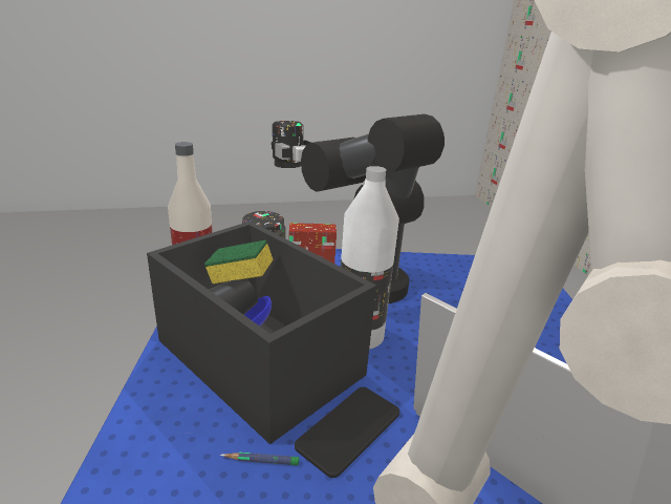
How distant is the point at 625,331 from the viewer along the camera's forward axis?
0.236 metres

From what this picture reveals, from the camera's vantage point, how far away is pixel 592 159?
254 mm

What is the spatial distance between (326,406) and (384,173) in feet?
1.176

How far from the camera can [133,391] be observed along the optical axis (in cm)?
70.6

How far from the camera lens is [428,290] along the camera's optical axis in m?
1.015

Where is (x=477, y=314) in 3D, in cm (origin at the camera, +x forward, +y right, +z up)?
(33.8, 10.2, -4.5)

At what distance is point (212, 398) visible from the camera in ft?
2.302

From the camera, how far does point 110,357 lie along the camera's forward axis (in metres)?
2.160

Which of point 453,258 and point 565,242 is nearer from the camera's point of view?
point 565,242

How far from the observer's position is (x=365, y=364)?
0.751 metres

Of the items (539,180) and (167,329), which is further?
(167,329)

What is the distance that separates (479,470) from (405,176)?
0.523m

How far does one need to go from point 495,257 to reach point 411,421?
1.445 feet

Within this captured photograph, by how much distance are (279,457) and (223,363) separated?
14.7 centimetres

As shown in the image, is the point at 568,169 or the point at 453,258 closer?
the point at 568,169

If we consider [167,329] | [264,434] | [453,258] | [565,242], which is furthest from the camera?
[453,258]

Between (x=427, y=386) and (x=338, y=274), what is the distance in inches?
8.17

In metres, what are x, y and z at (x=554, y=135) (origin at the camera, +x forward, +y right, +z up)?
(0.267, 0.124, 0.065)

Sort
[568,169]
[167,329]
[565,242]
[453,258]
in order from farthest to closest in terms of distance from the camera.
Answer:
[453,258], [167,329], [565,242], [568,169]

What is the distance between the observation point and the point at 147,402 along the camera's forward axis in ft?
2.254

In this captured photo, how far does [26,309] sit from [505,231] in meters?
2.763

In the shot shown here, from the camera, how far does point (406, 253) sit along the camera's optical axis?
45.86 inches

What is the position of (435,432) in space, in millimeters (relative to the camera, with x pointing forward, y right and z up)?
(400, 85, -152)
